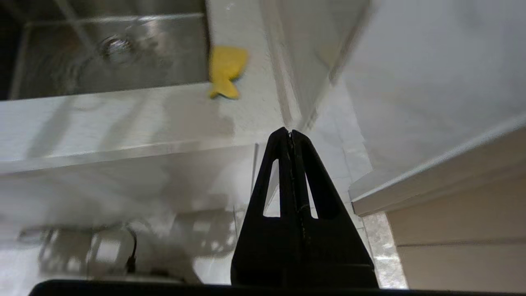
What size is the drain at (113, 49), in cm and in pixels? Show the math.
True span ≈ 8.5 cm
Edge pixels: (100, 49), (133, 49)
Span in pixels = 133 − 100 = 33 px
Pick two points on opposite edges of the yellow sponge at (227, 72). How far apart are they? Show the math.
True span ≈ 4.8 cm
Edge pixels: (209, 71), (240, 74)
Span in pixels = √((240 − 209)² + (74 − 71)²) = 31 px
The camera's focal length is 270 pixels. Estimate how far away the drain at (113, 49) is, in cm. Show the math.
Depth = focal length × true span ÷ span in pixels = 270 × 8.5 ÷ 33 = 69.5 cm
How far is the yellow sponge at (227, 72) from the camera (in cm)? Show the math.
Depth = focal length × true span ÷ span in pixels = 270 × 4.8 ÷ 31 = 41.8 cm
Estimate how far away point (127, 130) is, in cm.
39.0
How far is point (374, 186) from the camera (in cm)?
89.7
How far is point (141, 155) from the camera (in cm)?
40.6
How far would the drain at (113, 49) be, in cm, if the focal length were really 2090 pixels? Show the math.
Depth = focal length × true span ÷ span in pixels = 2090 × 8.5 ÷ 33 = 538.3 cm
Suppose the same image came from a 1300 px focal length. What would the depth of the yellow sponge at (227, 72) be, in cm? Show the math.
Depth = focal length × true span ÷ span in pixels = 1300 × 4.8 ÷ 31 = 201.3 cm
